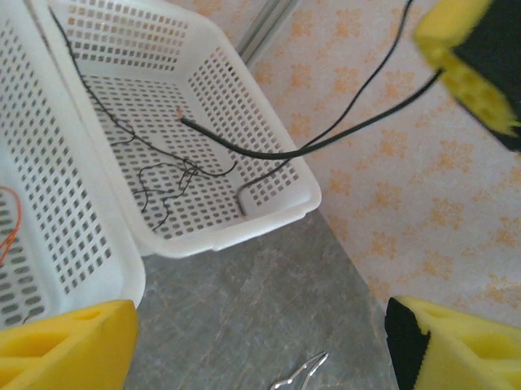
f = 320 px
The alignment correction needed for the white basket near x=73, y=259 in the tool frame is 154 millimeters left and 89 millimeters down.
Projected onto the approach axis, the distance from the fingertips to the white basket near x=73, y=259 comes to 141 millimeters.
